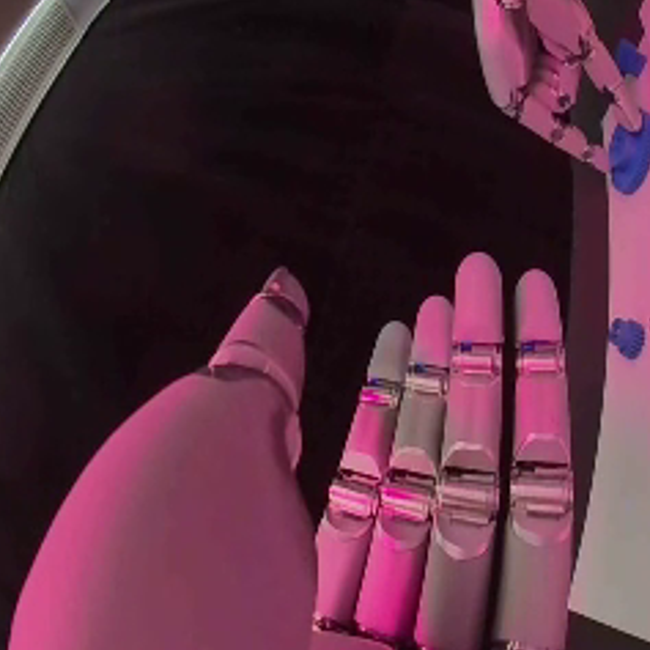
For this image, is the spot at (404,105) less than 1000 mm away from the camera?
Yes
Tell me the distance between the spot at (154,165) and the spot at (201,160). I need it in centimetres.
About 11.6 cm
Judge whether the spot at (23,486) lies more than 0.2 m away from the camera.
Yes
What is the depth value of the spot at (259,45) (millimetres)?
About 807 mm
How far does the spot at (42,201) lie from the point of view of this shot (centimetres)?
About 78.9 cm
